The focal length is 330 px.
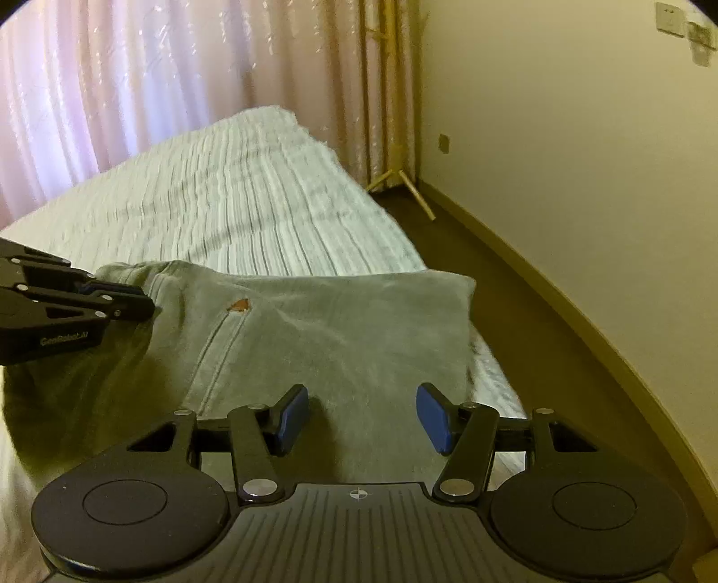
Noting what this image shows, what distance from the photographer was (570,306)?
97.2 cm

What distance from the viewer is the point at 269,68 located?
110.7 cm

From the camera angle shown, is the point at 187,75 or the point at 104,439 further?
the point at 187,75

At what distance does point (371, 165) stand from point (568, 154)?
971 millimetres

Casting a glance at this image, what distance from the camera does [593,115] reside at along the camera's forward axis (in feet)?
2.064

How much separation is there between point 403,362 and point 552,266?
1083 millimetres

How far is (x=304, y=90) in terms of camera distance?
48.07 inches

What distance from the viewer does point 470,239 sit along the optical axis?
138.2cm

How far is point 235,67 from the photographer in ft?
3.464

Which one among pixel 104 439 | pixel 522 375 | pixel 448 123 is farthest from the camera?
pixel 448 123

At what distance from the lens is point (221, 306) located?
0.212 m

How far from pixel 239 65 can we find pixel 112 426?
1.454 m

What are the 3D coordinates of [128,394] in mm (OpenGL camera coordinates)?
(-144, -53, -173)

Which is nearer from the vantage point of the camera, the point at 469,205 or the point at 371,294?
the point at 371,294

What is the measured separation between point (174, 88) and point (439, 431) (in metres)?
1.540

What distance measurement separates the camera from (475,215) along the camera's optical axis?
1.346 metres

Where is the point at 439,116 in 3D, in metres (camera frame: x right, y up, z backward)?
(0.388, 0.882, -1.306)

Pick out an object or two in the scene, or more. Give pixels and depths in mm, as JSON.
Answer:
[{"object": "dark floor", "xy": [516, 314], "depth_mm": 1071}]
